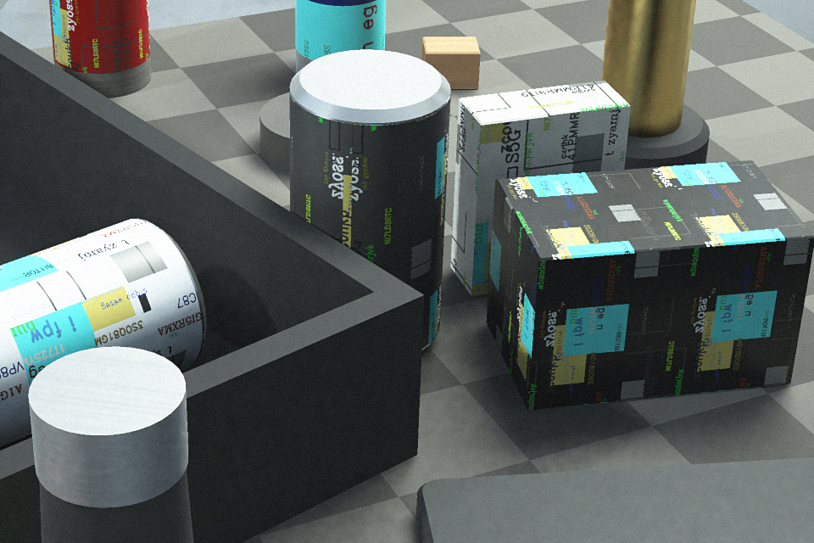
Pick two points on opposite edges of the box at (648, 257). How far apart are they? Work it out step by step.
Real size ≈ 9.9 cm
Edge pixels: (642, 168), (659, 396)
Size in the image = √((659 − 642)² + (396 − 168)²) = 229 px
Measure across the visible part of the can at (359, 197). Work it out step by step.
Real size ≈ 6.5 cm
Edge pixels: (290, 194), (445, 202)
Size in the image = √((445 − 290)² + (202 − 194)²) = 155 px
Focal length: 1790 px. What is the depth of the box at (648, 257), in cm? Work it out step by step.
Depth = focal length × real size / size in the image = 1790 × 9.9 / 229 = 77.4 cm
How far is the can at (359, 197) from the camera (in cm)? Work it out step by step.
Depth = focal length × real size / size in the image = 1790 × 6.5 / 155 = 75.1 cm
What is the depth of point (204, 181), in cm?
74.9
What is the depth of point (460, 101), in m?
0.793
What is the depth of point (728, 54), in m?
1.064
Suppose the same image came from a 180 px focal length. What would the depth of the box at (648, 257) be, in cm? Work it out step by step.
Depth = focal length × real size / size in the image = 180 × 9.9 / 229 = 7.8 cm
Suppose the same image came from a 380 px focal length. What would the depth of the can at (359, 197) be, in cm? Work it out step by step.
Depth = focal length × real size / size in the image = 380 × 6.5 / 155 = 15.9 cm
